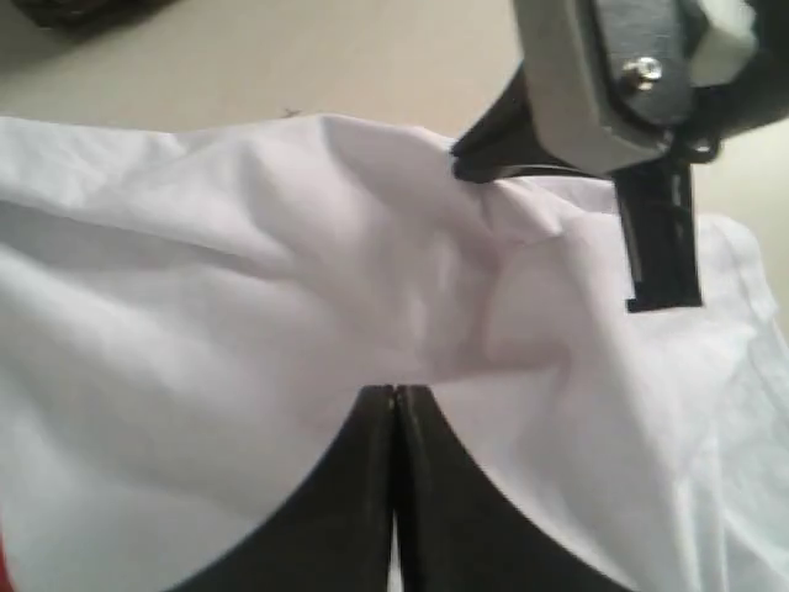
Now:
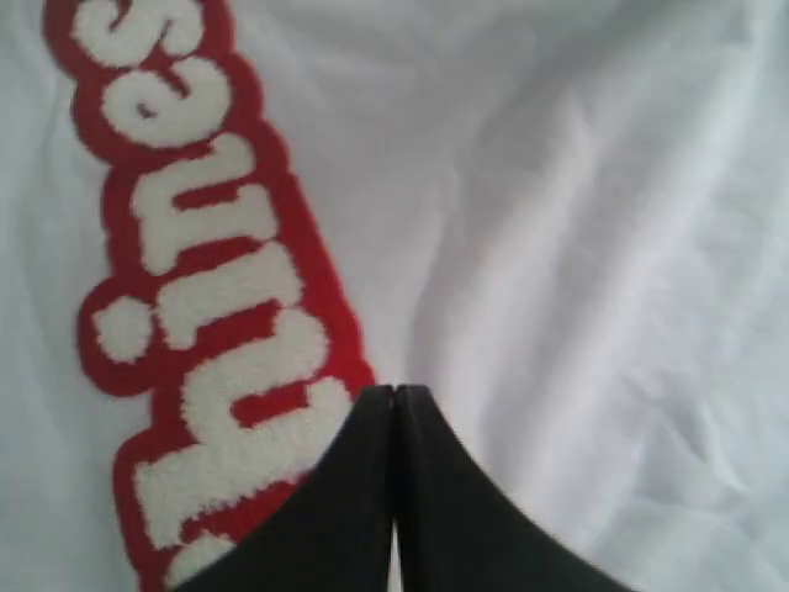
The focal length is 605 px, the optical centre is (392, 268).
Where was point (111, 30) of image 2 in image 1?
out of view
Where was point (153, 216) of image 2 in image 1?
out of view
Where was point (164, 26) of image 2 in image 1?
out of view
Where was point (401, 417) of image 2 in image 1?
on the gripper
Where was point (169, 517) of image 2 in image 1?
out of view
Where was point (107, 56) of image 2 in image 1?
out of view
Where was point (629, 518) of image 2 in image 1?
hidden
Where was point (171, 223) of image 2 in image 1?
out of view
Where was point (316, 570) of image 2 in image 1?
on the gripper
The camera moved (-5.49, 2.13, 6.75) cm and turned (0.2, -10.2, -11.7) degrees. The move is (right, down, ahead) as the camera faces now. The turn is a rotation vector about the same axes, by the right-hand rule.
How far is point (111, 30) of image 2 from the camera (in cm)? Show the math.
In image 1: out of view, so can't triangulate
Depth: about 23.1 cm
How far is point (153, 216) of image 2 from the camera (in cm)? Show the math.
In image 1: out of view, so can't triangulate
Depth: about 20.8 cm
